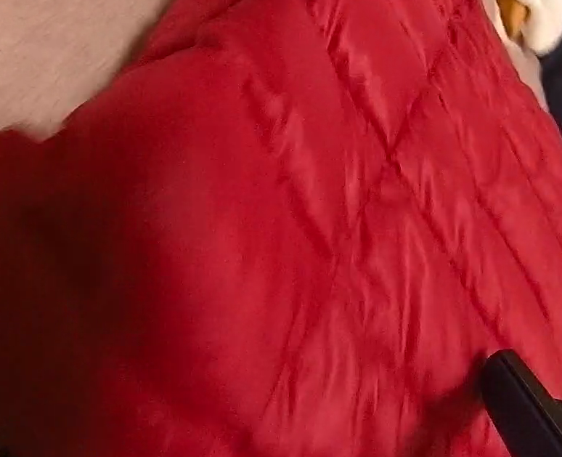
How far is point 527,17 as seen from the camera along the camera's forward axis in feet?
1.438

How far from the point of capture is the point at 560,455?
69mm

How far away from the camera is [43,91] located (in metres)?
0.090

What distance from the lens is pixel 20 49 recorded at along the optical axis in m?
0.086

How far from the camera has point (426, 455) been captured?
9.8 centimetres

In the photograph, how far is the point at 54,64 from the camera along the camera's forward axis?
3.67 inches

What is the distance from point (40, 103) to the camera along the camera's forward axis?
9.0 cm

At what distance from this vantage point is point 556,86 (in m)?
0.535

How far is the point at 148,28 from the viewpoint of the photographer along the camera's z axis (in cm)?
11.7
